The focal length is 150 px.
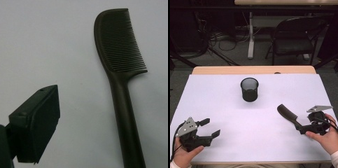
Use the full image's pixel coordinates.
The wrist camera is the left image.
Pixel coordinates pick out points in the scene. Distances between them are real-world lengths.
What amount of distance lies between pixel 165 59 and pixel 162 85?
33mm

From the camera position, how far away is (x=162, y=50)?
176mm

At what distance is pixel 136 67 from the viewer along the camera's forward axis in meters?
0.17

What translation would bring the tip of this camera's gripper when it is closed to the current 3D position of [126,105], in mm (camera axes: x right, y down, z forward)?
(18, 15, 37)

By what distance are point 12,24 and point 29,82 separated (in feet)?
0.33

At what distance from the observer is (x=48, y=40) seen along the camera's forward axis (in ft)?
0.70

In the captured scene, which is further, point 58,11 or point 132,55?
point 58,11

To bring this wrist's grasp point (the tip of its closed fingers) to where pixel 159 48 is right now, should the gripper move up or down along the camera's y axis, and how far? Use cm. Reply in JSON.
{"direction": "up", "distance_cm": 5.0}

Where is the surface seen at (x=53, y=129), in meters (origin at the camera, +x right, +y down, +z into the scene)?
(-0.017, 0.026, 0.090)

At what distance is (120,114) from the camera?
147 millimetres

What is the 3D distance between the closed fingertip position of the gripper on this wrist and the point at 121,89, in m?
0.05

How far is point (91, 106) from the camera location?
0.17m

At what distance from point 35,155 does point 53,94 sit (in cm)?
3.4

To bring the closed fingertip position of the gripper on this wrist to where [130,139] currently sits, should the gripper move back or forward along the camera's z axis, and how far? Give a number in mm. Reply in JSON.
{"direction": "forward", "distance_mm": 24}

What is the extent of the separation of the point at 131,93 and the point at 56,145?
0.10m

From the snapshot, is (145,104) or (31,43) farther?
(31,43)

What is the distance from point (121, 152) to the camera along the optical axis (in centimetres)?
14.6

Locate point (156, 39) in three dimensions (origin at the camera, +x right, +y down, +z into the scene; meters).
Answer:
(0.092, -0.057, 0.183)

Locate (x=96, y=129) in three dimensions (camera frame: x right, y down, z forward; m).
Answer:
(0.014, 0.047, 0.158)

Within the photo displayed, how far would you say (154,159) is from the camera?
137 millimetres

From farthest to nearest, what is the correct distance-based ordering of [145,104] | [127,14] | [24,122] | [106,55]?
[127,14] > [106,55] > [145,104] > [24,122]

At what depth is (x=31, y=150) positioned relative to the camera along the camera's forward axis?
70mm

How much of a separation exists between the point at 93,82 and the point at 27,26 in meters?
0.13

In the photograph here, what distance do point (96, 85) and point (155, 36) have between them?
10.0cm

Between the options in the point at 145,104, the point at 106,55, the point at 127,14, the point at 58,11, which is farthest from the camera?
the point at 58,11

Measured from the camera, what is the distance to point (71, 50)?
0.20 m

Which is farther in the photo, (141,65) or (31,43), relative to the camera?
(31,43)
